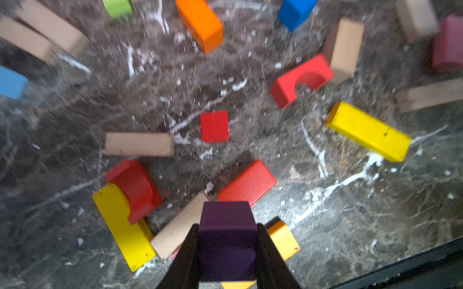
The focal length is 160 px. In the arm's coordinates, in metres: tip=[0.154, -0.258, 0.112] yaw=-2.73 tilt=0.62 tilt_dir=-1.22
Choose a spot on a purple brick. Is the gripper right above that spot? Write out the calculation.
Purple brick: pixel (227, 230)
Spot straight below the gripper: (227, 231)
Gap right in the picture ≈ 0.000 m
Gap up in the picture ≈ 0.007 m
Picture right, in the arm's axes = (cos(yaw), sin(yaw)) = (cos(-2.73), sin(-2.73)) = (-0.916, -0.400)
Picture up, in the arm's axes = (-sin(yaw), cos(yaw)) = (0.400, -0.916)
Move = gap right × picture right + gap up × picture up = 0.000 × (-0.916, -0.400) + 0.007 × (0.400, -0.916) = (0.003, -0.006) m
New position = tip + move = (0.154, -0.258) + (0.003, -0.006) = (0.157, -0.264) m
Distance to move = √(0.003² + (-0.006)²) = 0.007 m
Lined up (within 0.02 m)? 0.007 < 0.02, so yes
